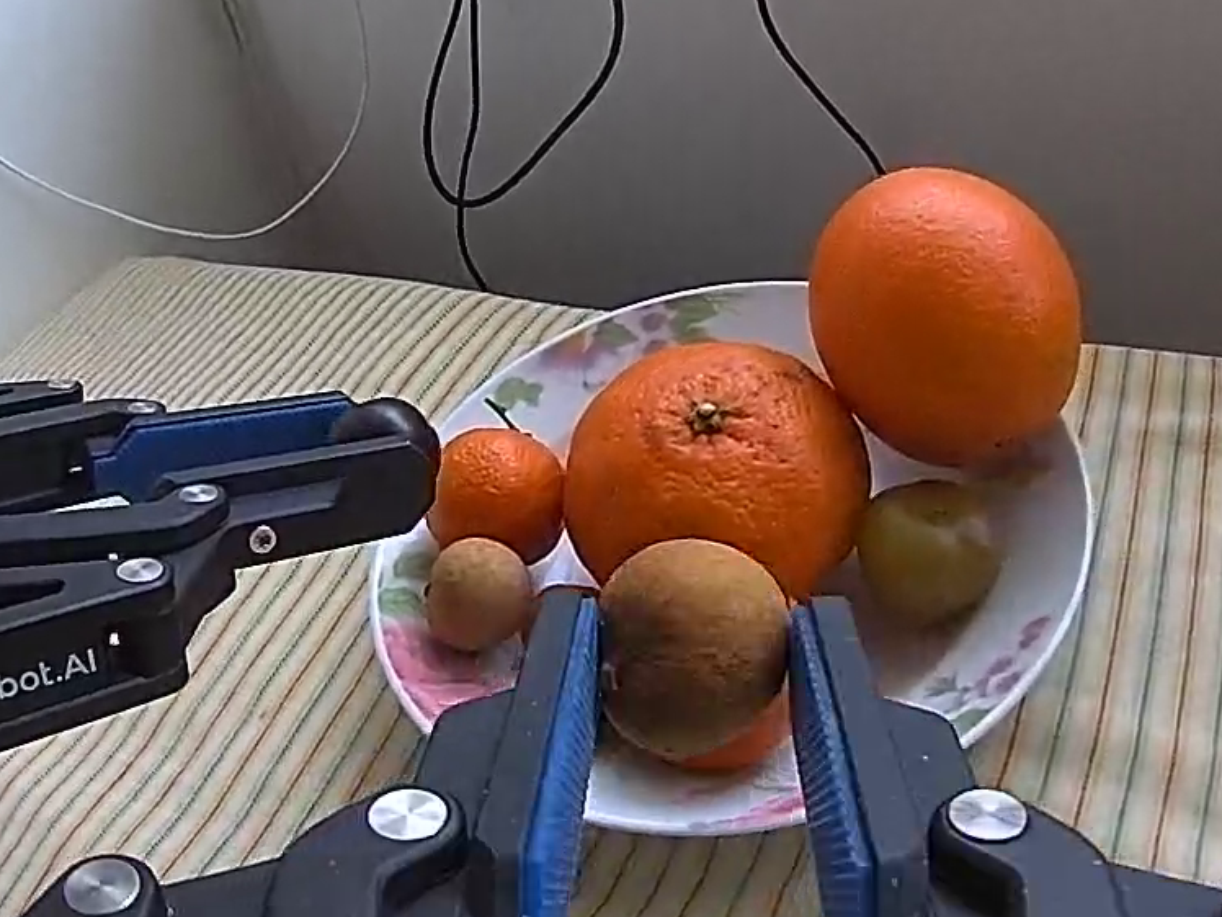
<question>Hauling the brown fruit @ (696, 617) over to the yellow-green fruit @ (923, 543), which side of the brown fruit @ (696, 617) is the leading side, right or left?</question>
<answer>right</answer>
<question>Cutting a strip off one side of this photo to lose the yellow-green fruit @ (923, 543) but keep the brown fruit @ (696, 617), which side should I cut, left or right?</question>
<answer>right</answer>
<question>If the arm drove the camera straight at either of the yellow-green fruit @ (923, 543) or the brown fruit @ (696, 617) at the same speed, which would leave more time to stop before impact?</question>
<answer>the yellow-green fruit</answer>
